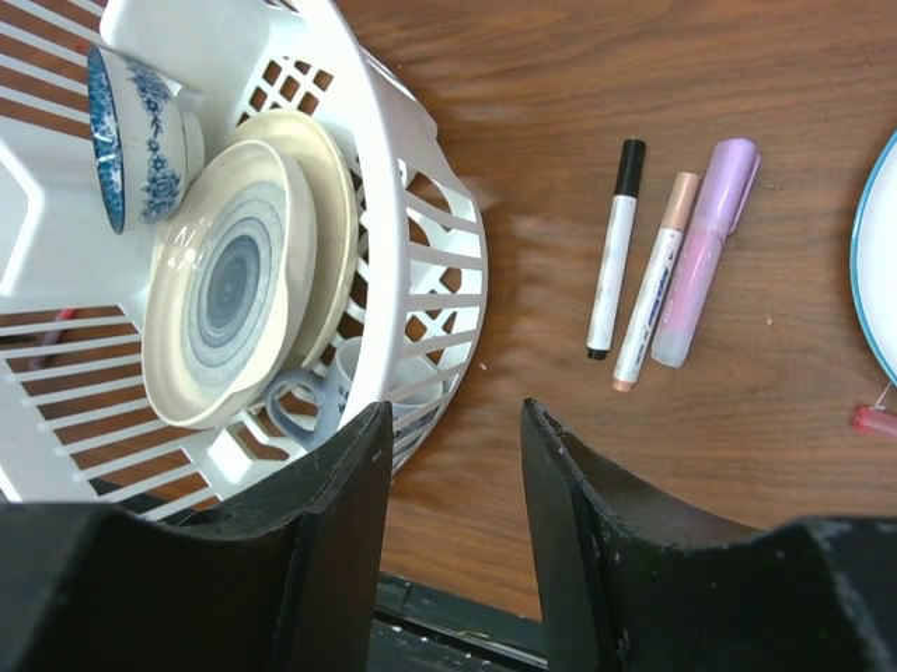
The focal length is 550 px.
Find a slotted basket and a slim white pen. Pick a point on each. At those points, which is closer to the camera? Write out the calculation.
Slotted basket: pixel (290, 55), depth ~ 39.3 cm
Slim white pen: pixel (659, 272), depth ~ 29.5 cm
Compare the depths: 29.5 < 39.3
Answer: slim white pen
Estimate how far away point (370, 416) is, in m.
0.127
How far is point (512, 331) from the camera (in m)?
0.345
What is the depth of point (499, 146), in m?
0.339
